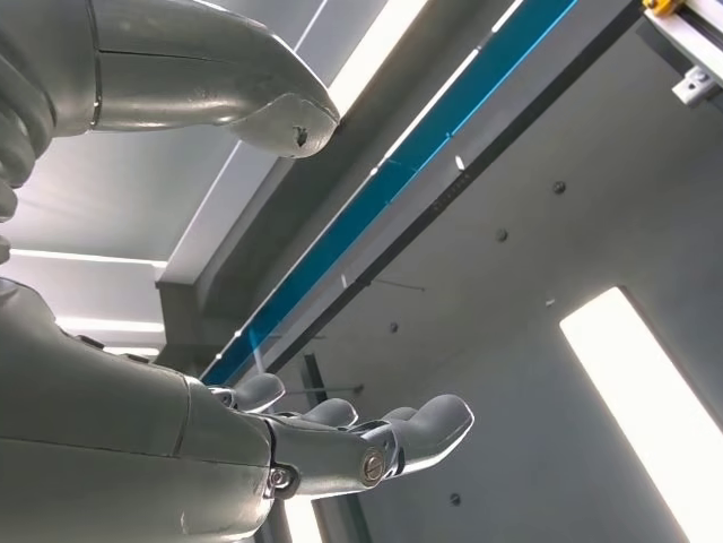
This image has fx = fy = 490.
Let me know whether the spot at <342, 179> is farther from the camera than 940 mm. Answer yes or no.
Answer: yes
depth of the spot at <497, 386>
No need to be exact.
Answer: 180 cm
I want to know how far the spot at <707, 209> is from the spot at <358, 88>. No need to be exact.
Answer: 112 cm
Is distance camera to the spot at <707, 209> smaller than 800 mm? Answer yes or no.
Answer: no
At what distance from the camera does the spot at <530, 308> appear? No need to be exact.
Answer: 177 cm
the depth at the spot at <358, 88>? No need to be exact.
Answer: 164 cm
